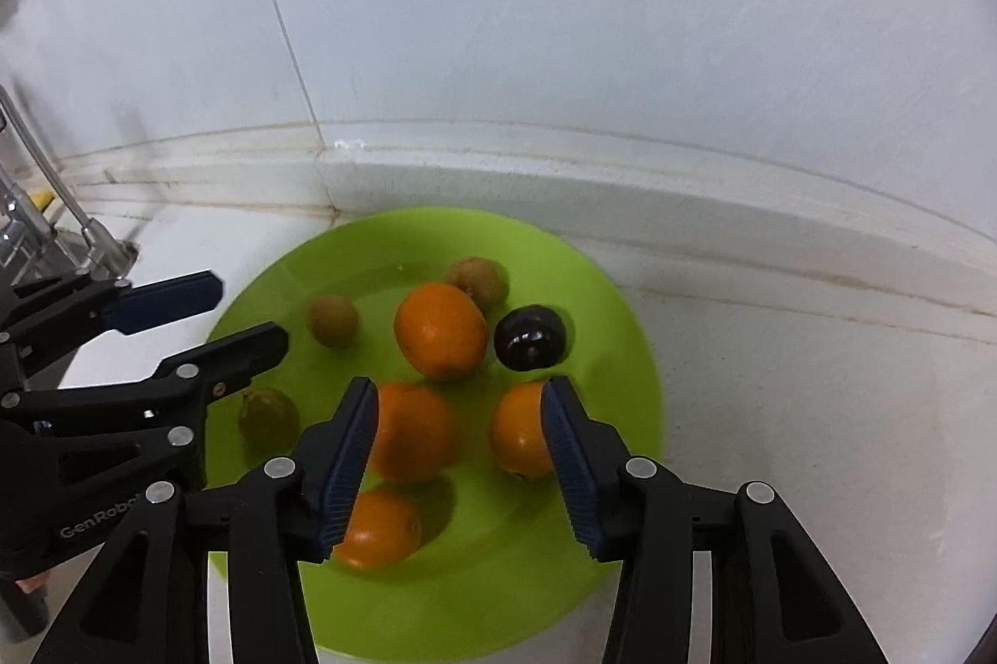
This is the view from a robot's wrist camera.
| the large orange at 439,326 grip opening | 3.5 cm |
| front-most of the brown speckled fruit at 333,316, the green fruit at 267,418 | The green fruit |
| depth at the large orange at 439,326 | 16.0 cm |
